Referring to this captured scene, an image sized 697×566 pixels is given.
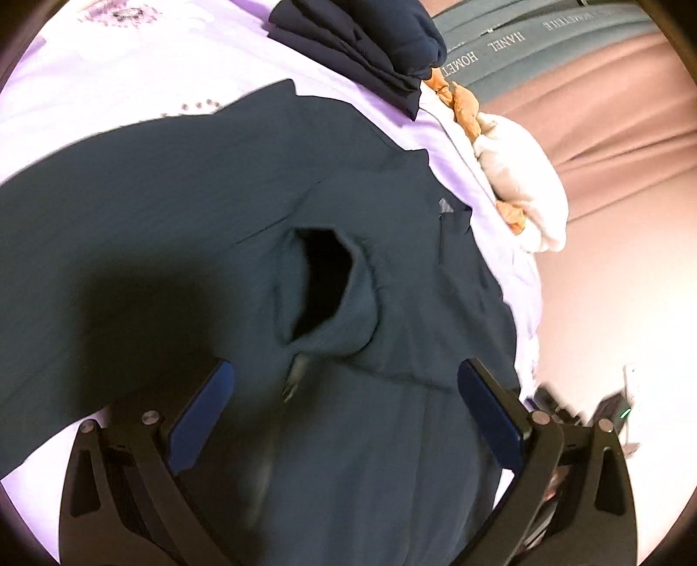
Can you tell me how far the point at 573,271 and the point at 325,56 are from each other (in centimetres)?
143.4

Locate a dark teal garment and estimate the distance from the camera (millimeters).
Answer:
(183,227), 119 millimeters

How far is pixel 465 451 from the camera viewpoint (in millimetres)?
252

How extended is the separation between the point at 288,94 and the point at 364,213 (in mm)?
141

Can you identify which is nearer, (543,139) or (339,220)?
(339,220)

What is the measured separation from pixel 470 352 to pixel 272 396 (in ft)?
0.898

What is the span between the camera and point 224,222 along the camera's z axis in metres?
0.135

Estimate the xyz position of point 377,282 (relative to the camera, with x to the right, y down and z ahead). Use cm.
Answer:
(2.6, -0.2, 23.1)

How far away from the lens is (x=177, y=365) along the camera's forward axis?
0.112 m

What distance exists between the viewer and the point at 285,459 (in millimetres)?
140

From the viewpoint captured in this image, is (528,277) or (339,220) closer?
(339,220)

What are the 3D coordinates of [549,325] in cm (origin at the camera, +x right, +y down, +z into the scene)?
(98.5, 19.7, 102.0)

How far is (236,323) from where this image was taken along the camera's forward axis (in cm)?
13.7

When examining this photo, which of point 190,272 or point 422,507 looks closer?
point 190,272

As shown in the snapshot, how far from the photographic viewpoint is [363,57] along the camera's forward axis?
0.296 metres

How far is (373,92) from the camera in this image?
344mm

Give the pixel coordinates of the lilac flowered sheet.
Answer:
[130, 57]

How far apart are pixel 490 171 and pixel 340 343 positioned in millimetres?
659

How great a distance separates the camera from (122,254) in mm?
95
